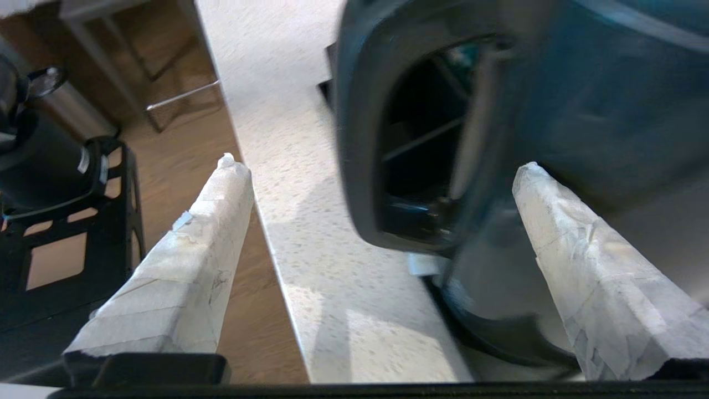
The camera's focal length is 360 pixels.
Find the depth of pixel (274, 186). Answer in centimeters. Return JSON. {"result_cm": 35.4}
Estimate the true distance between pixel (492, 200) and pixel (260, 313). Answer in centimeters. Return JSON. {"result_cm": 106.1}
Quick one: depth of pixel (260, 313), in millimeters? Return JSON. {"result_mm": 1081}
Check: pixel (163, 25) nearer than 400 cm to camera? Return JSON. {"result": true}
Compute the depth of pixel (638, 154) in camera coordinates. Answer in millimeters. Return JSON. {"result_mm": 94}
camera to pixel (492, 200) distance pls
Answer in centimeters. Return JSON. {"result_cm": 13.5}
